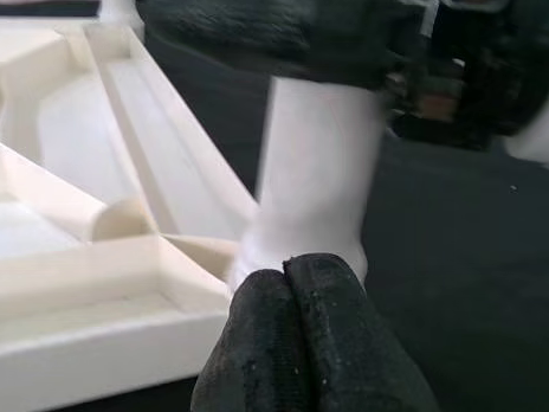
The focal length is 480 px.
Of pixel (535, 50) and pixel (350, 190), the more distant from the viewpoint is pixel (350, 190).
Between pixel (535, 145) and pixel (49, 390), the greater distance from the camera belongs to pixel (49, 390).
Pixel (514, 117) sits twelve centimetres from the camera.
The distance between the camera and pixel (484, 68) comes out to eleven centimetres.
The estimated depth of pixel (521, 2) from the camera is eleven centimetres.
The real-world distance between pixel (49, 390) and pixel (514, 117) is approximately sixteen centimetres.
